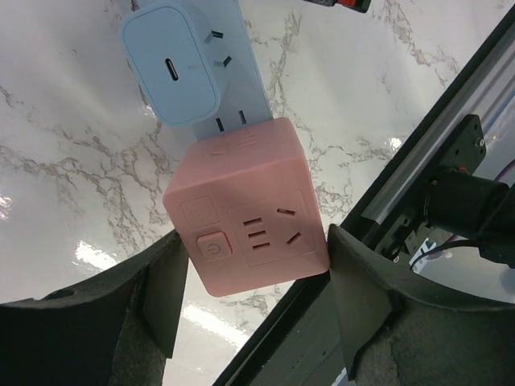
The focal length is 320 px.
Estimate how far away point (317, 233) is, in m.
0.13
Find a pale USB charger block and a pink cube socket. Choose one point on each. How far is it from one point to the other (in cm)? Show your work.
Pale USB charger block: at (173, 64), depth: about 12.3 cm
Pink cube socket: at (249, 208), depth: about 12.5 cm
Gap in the image plane: about 6.4 cm
Depth gap = 12.5 - 12.3 = 0.2 cm
Straight-line distance = sqrt(gap in the image plane^2 + depth gap^2) = sqrt(6.4^2 + 0.2^2) = 6.4 cm
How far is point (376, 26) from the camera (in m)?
0.25
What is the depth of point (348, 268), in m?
0.11
